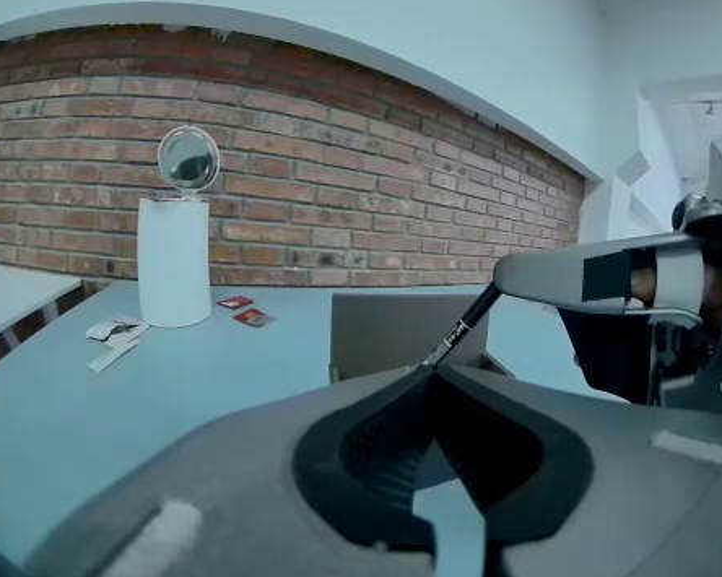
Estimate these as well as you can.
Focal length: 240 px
Query: Give me the depth of point 543,158. A rough figure will do.
Result: It's about 83 centimetres away.
Query: what is distance of point 265,291 to the camera
A rough figure will do.
Result: Approximately 64 centimetres.
Query: How do point 555,241 and point 397,155 compare, which is closer to the camera?
Result: That would be point 397,155.
Query: Depth of point 303,187 from the viewer? A rough figure will do.
Result: Depth: 63 centimetres.
Query: does the camera sit more than 40 centimetres from point 322,168
Result: Yep
Query: Estimate the distance from the camera to point 457,88. A rough figure will do.
Result: The camera is 53 centimetres from point 457,88.
